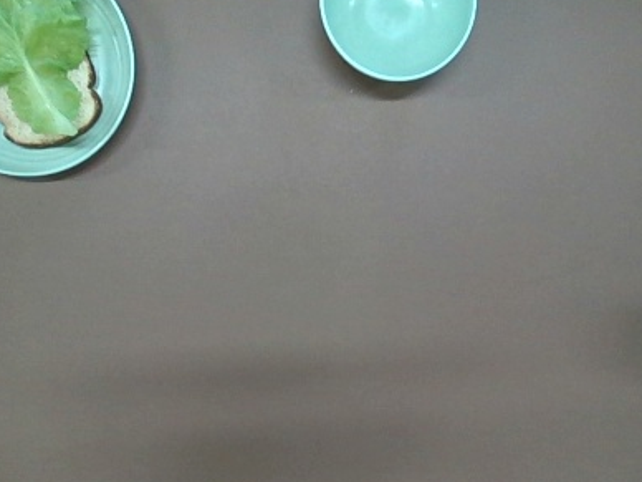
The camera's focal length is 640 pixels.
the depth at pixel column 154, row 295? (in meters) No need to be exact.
0.62 m.
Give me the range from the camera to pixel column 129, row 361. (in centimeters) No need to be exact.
62 cm.
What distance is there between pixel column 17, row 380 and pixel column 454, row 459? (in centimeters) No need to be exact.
Around 44 cm, point to point.
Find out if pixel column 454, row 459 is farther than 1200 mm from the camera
no
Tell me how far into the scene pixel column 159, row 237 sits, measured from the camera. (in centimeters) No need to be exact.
I'd estimate 62 cm.
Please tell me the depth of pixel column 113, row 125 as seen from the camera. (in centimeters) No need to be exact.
59 cm.
